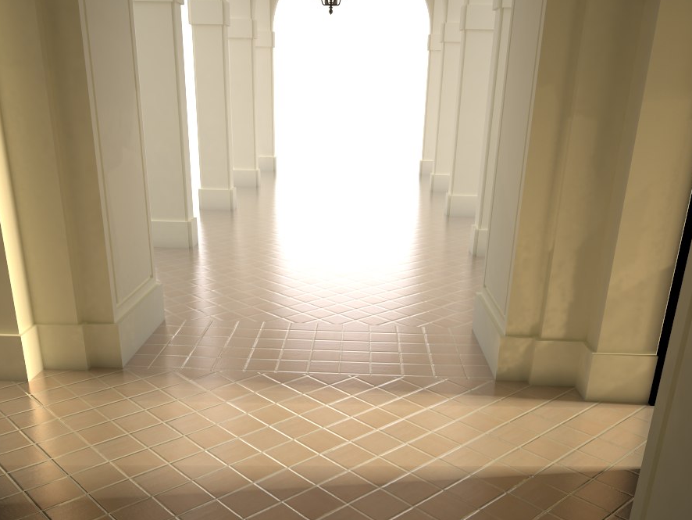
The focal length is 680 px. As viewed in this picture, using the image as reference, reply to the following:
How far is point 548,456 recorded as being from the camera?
4896 millimetres

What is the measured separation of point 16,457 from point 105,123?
301 centimetres

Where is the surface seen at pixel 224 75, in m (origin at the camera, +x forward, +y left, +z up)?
(14.64, 2.46, 3.66)

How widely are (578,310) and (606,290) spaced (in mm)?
389

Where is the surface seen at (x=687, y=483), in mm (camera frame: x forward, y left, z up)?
(2675, -1383, -894)

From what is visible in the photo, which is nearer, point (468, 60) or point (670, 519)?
point (670, 519)

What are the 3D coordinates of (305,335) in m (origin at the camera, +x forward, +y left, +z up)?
(7.38, 0.44, -0.81)

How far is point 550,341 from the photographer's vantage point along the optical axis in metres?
6.10

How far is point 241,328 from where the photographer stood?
7.53m

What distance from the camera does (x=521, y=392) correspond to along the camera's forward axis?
6030mm

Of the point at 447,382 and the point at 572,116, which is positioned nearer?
the point at 572,116

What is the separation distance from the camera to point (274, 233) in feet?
42.0

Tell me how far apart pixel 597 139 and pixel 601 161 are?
176mm

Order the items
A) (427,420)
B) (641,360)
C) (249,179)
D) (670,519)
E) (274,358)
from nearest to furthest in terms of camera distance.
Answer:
(670,519) < (427,420) < (641,360) < (274,358) < (249,179)

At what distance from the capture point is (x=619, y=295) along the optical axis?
5.72m

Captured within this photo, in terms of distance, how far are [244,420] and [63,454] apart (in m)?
1.37

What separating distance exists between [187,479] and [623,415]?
3593mm

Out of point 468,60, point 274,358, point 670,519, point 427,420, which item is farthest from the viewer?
point 468,60

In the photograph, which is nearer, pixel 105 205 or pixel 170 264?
pixel 105 205

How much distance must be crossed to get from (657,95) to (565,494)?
3.03 meters

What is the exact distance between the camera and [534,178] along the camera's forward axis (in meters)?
5.92

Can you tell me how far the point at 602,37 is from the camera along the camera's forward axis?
18.3 feet

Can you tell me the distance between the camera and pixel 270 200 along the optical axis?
16.6 m
